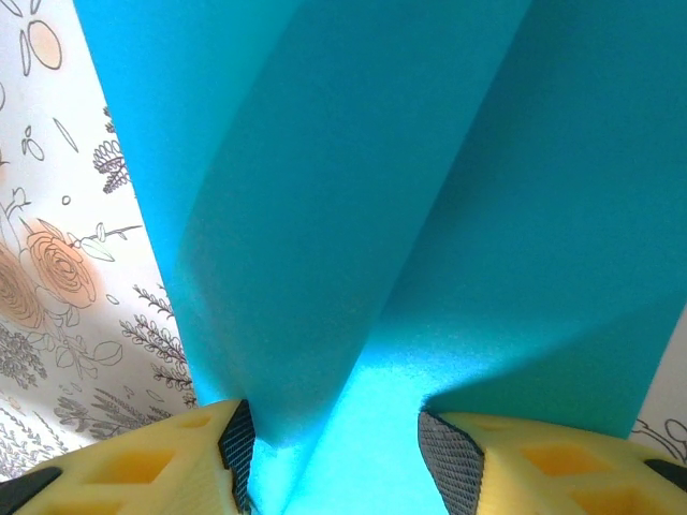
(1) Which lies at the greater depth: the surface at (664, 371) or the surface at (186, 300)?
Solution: The surface at (186, 300).
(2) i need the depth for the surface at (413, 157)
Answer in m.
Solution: 0.063 m.
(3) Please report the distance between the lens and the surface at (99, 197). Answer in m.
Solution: 0.101 m.
